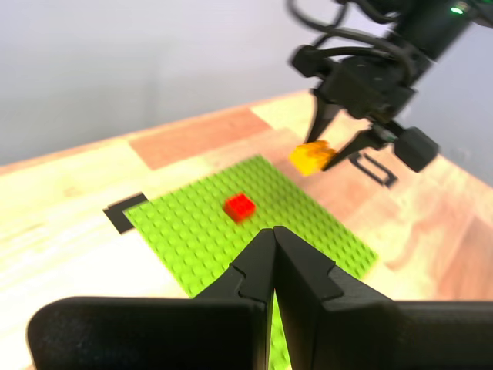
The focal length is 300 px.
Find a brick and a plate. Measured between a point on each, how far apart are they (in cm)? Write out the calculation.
Brick: pixel (312, 156), depth ≈ 34.6 cm
Plate: pixel (201, 232), depth ≈ 38.7 cm
Difference across the image ≈ 16.2 cm
Depth difference = 38.7 − 34.6 = 4.1 cm
Total distance = √(difference across the image² + depth difference²) = √(16.2² + 4.1²) = 16.7 cm
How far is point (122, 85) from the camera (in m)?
0.99
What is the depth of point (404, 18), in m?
0.28
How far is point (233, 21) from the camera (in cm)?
114.0
